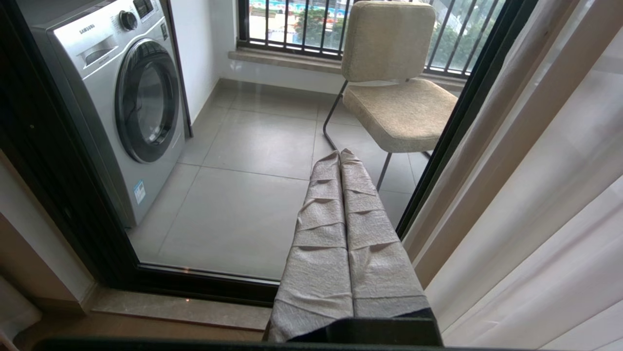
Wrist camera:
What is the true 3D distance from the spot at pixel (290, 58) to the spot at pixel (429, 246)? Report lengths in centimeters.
175.6 centimeters
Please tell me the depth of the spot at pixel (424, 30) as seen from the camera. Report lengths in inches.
63.1 inches
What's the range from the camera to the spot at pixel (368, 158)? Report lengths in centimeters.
182.0 centimeters
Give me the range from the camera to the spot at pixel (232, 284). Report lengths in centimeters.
112.9 centimeters
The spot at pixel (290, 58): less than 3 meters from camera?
Yes
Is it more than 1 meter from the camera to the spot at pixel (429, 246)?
No
